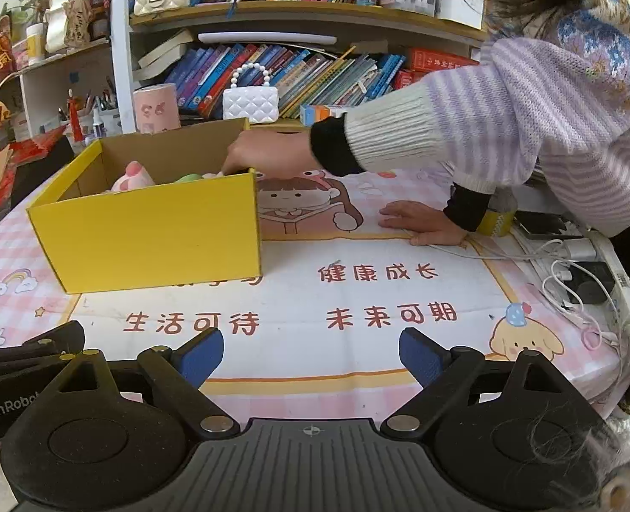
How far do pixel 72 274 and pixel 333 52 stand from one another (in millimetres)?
684

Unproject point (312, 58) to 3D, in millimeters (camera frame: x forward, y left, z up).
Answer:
(628, 5, 453)

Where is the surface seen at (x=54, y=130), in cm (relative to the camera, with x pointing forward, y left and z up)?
(61.0, 72.9, 35.2)

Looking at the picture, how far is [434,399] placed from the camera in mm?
64

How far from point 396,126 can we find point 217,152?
301mm

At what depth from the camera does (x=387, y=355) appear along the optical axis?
0.26 meters

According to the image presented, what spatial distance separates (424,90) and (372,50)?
616mm

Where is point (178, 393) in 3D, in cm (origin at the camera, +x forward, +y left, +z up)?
(6.4, 3.2, -3.2)

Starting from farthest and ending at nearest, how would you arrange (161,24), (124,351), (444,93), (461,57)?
(461,57), (161,24), (124,351), (444,93)

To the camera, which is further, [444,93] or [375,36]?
[375,36]

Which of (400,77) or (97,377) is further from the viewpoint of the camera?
(400,77)

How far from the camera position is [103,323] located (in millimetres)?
260

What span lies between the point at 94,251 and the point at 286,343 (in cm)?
20.8

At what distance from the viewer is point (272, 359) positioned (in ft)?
0.82

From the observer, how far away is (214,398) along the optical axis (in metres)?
0.22

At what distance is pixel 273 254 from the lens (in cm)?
36.0

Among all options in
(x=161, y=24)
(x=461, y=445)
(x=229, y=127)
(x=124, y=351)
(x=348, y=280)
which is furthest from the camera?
(x=161, y=24)

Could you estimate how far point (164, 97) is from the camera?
0.49 m

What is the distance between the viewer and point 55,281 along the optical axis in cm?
29.5

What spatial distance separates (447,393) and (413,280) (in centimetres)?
28.2

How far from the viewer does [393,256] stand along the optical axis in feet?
1.22

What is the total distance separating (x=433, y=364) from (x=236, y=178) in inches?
8.33

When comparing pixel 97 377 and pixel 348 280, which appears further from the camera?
pixel 348 280
